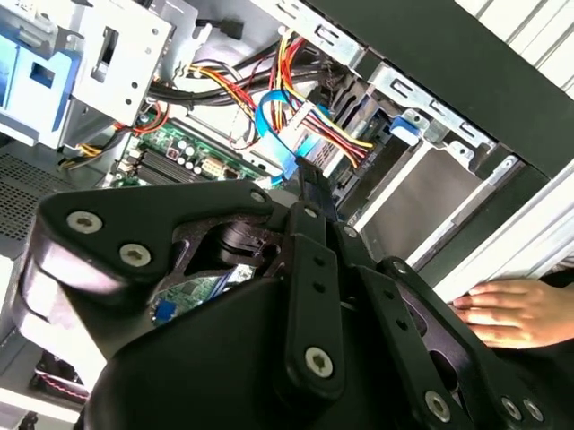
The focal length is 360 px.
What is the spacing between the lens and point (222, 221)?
103 millimetres

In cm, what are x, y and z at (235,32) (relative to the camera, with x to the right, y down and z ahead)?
(-4.5, -16.0, 31.3)

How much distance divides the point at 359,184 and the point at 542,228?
0.33 meters

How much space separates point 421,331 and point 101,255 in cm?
9.2

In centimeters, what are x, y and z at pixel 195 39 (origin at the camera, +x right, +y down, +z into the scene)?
(-6.8, -13.2, 26.7)

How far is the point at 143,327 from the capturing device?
7.1cm

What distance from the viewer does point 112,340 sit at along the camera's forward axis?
66 mm

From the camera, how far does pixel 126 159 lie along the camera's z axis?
34.1cm

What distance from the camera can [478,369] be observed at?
8.9 centimetres

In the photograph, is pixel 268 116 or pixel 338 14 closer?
pixel 338 14

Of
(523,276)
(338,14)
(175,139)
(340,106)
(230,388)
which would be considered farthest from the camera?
(523,276)

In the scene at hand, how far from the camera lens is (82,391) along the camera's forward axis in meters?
0.33

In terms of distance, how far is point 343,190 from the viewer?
22.7 cm

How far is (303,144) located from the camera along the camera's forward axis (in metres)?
0.29

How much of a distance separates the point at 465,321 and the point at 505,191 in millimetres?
302

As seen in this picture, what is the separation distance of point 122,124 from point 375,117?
216 mm

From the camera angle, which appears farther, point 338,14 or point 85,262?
point 338,14

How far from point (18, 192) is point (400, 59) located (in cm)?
31.8

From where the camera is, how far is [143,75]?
0.18m

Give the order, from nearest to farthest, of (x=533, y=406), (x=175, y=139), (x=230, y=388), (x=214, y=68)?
(x=230, y=388) → (x=533, y=406) → (x=214, y=68) → (x=175, y=139)

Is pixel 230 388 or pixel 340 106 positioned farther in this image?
pixel 340 106

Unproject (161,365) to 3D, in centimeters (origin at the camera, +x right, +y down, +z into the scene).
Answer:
(-2.1, 2.5, 5.9)
